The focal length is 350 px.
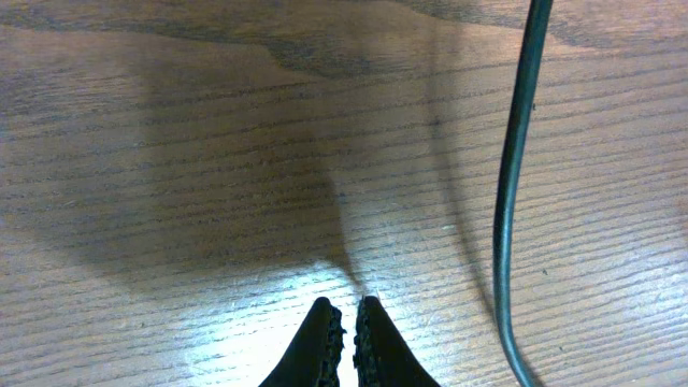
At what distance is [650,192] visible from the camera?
135 mm

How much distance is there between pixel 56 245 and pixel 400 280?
0.103 metres

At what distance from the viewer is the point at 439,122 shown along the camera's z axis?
112mm

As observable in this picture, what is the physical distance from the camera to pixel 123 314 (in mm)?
103

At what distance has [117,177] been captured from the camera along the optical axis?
0.096 meters

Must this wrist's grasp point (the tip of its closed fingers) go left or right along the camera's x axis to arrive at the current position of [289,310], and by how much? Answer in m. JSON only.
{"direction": "left", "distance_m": 0.018}

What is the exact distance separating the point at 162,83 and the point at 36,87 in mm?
30

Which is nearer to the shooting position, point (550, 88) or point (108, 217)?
point (108, 217)

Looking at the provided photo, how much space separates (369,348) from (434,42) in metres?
0.089

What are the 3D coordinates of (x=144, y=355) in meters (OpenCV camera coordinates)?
(-0.063, 0.050, 0.107)

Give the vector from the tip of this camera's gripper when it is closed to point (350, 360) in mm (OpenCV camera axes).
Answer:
(2, 24, 26)

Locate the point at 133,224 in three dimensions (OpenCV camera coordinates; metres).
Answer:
(-0.061, 0.009, 0.099)

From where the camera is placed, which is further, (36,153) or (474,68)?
(474,68)

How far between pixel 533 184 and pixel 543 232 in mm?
19

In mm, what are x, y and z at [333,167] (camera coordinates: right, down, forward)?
(-4, -8, 108)

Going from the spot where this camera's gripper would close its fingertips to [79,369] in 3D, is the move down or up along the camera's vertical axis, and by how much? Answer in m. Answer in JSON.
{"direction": "down", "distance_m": 0.019}

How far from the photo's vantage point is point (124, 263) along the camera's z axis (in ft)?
0.331

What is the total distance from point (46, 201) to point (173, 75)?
49mm

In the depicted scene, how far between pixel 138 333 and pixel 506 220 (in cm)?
12.4

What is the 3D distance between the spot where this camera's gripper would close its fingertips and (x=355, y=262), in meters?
0.023

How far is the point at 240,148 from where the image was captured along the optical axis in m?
0.102

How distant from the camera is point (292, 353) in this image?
0.209 feet

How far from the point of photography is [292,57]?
0.328ft

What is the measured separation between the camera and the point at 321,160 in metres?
0.107
